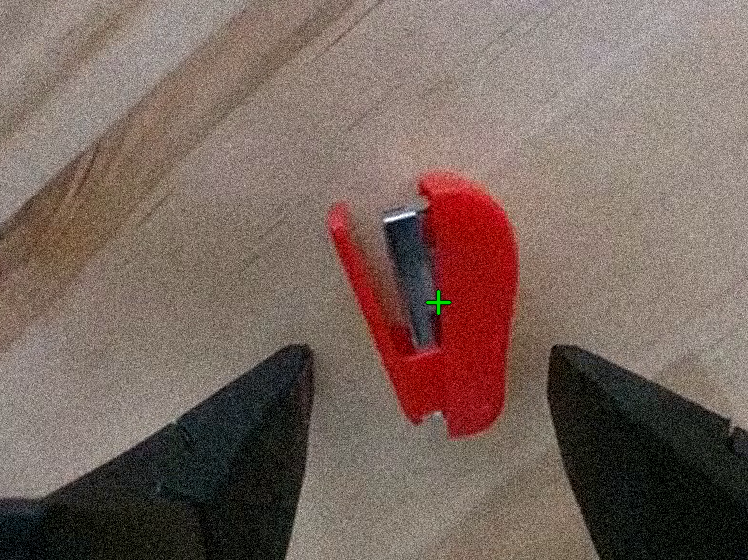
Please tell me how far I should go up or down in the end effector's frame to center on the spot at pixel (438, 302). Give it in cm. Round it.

2 centimeters up

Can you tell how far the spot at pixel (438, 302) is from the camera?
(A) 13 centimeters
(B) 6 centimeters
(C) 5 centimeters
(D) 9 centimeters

D

